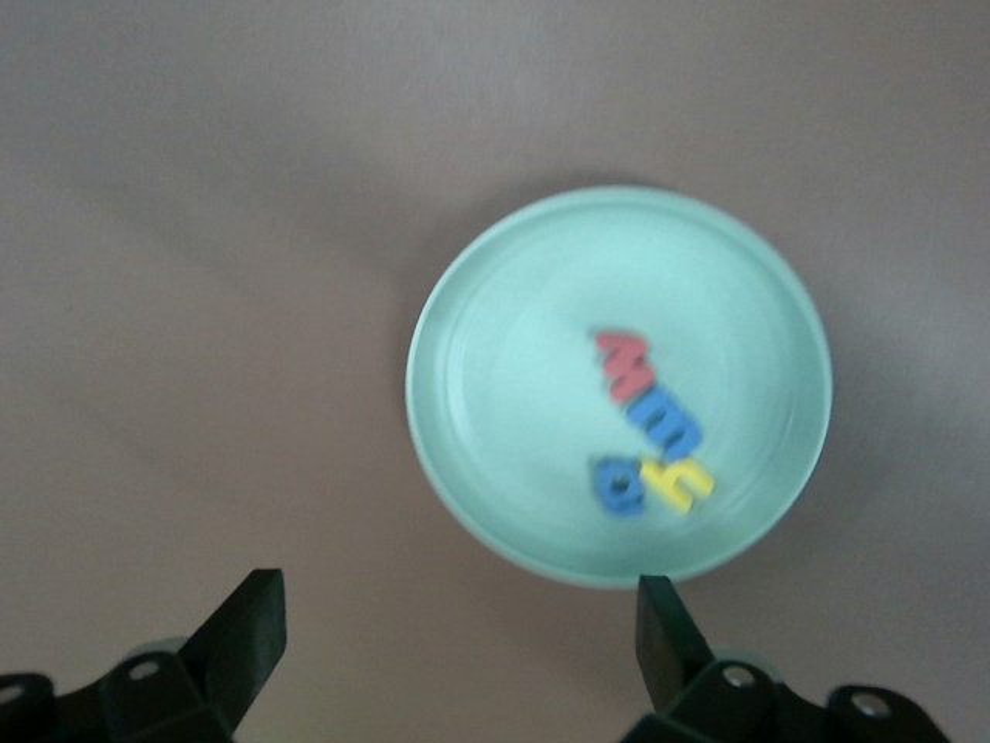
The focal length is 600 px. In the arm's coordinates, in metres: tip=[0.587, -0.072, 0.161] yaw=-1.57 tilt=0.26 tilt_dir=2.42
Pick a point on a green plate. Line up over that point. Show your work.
Green plate: at (514, 414)
Going straight down, the gripper lands at: (532, 409)
Offset right in the picture: about -0.010 m
Offset up in the picture: about -0.003 m
Picture right, in the arm's axes = (cos(yaw), sin(yaw)) = (cos(-1.57), sin(-1.57)) = (0.001, -1.000)
Picture up, in the arm's axes = (-sin(yaw), cos(yaw)) = (1.000, 0.001)
Move = offset right * picture right + offset up * picture up = -0.010 * (0.001, -1.000) + (-0.003) * (1.000, 0.001) = (-0.003, 0.010) m
New position = tip + move = (0.587, -0.072) + (-0.003, 0.010) = (0.584, -0.062) m
Distance to move = sqrt((-0.003)^2 + 0.010^2) = 0.010 m
Lined up already (within 0.02 m)? 0.010 < 0.02, so yes
